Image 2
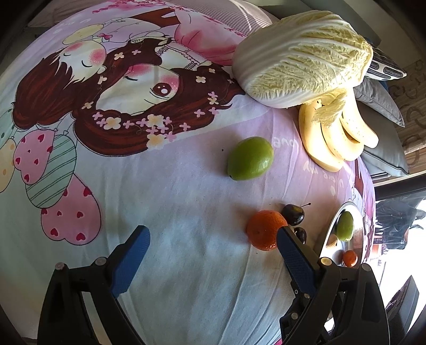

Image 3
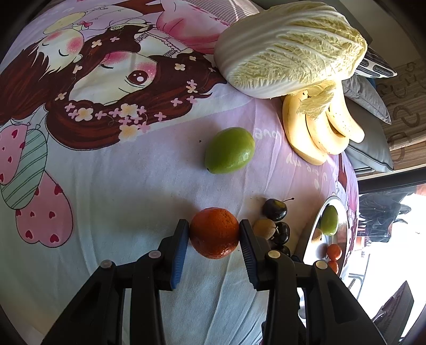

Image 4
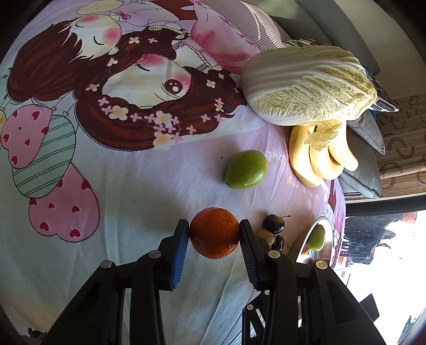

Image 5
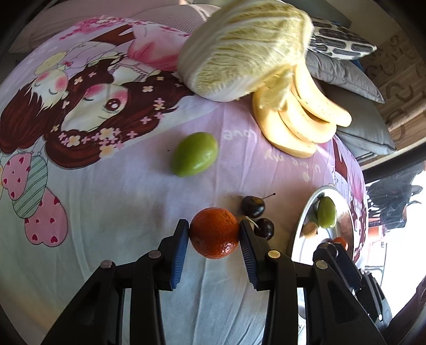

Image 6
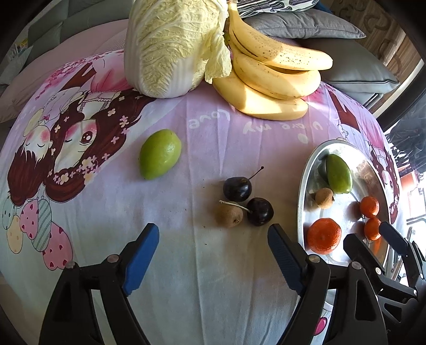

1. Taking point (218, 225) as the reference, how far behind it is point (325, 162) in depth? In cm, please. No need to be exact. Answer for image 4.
11
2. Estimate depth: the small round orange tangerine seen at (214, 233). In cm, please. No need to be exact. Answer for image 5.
11
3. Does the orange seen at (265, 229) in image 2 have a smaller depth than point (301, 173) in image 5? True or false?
true
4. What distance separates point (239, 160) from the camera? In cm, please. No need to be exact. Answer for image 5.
20
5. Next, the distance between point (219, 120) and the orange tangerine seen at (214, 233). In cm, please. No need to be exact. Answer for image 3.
11
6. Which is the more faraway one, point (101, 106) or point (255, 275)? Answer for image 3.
point (101, 106)
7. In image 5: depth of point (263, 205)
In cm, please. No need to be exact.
17
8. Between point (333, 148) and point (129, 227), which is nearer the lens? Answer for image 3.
point (129, 227)
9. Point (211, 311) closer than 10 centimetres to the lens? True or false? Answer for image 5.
false
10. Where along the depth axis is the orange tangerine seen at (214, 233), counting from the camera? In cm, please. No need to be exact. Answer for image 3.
11
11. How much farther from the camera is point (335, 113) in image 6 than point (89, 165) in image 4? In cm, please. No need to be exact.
15
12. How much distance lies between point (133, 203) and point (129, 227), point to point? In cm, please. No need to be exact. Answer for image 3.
2
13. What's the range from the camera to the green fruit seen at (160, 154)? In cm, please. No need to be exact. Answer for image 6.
14
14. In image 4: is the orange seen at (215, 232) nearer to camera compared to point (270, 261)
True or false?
false
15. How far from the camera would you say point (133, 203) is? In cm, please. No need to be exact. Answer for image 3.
11
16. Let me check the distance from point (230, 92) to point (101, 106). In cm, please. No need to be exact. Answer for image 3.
15
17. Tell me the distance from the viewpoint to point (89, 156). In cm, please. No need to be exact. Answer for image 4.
10
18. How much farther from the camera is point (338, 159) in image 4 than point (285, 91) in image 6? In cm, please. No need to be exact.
6
